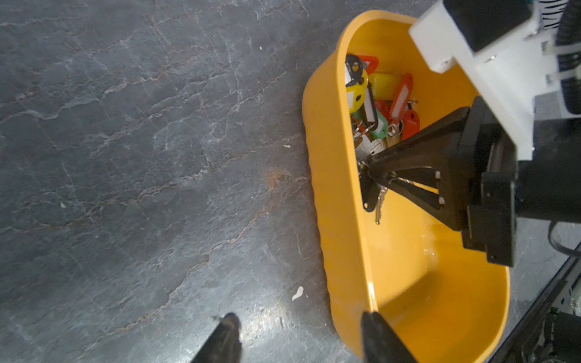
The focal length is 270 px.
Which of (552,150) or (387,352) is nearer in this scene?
(387,352)

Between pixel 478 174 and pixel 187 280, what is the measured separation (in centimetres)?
18.6

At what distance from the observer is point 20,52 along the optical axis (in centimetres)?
13.8

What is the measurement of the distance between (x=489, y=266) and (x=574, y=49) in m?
0.18

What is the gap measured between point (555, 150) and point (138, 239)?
9.42 inches

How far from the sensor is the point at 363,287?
159mm

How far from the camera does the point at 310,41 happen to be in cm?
22.2

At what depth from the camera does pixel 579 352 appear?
0.35m

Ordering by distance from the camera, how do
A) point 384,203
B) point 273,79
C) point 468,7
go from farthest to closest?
point 384,203 → point 273,79 → point 468,7

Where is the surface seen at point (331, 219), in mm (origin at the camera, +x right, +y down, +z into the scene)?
(29, 25, 187)

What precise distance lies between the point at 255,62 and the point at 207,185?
93 millimetres

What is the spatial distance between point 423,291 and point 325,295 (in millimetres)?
117

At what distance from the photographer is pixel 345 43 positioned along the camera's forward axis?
15.5 centimetres

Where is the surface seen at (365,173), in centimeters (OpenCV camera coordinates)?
(6.5, -0.7, 22.8)

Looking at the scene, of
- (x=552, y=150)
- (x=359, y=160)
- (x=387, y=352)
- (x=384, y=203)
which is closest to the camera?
(x=387, y=352)

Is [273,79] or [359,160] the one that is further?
[359,160]

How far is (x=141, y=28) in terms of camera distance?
164 mm

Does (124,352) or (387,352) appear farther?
(124,352)

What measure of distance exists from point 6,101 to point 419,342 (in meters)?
0.32

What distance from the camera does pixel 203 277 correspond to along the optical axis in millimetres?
173

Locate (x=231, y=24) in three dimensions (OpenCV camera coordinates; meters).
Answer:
(-0.043, -0.106, 0.190)

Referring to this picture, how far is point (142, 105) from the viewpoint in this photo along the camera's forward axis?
0.532ft

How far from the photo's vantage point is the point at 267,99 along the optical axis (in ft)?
0.66
